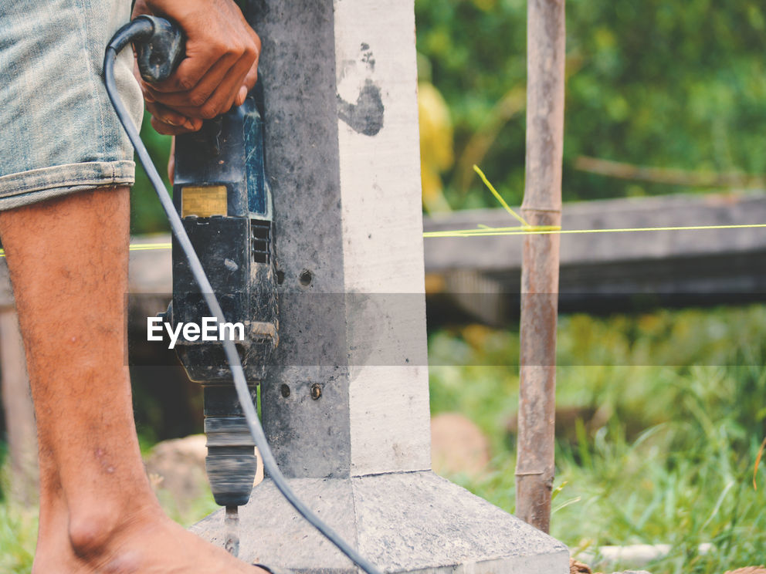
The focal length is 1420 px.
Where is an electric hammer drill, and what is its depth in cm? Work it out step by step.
Position in the image: (226, 261)
Edges: (171, 24), (235, 549)
Span in the image = sqrt((235 - 171)**2 + (549 - 24)**2) = 529 px
True span ~ 43.5 cm
Depth = focal length * true span / span in the image = 1420 * 43.5 / 529 = 116.8 cm
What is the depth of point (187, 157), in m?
1.179
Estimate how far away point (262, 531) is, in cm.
119.6
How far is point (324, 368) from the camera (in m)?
1.229
